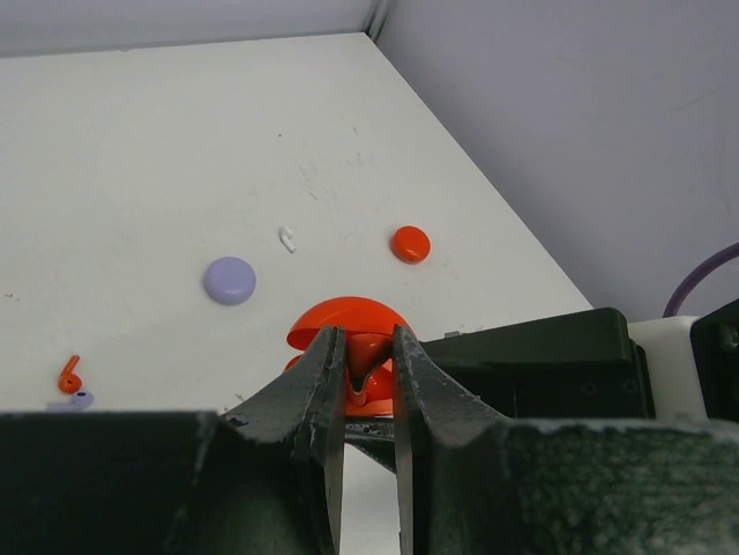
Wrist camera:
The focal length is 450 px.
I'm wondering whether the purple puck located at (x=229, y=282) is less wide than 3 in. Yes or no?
yes

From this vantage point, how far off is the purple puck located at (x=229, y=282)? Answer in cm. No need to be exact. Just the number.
45

